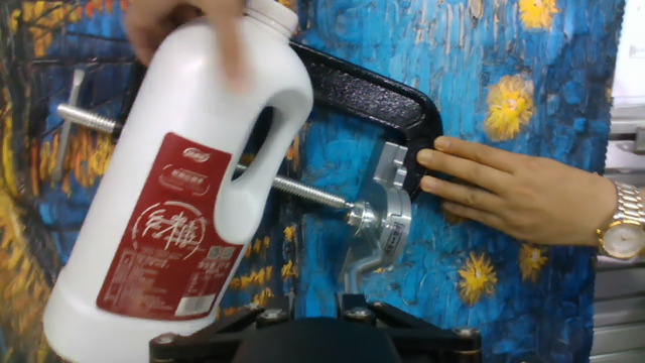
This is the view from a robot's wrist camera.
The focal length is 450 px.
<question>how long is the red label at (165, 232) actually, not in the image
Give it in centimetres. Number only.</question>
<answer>13.4</answer>
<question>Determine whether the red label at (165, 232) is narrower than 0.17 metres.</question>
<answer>Yes</answer>
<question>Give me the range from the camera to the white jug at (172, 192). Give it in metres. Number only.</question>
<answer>0.307</answer>
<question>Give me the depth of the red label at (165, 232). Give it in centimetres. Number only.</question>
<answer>31.4</answer>
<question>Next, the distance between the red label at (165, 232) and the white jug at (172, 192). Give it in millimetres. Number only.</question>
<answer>30</answer>
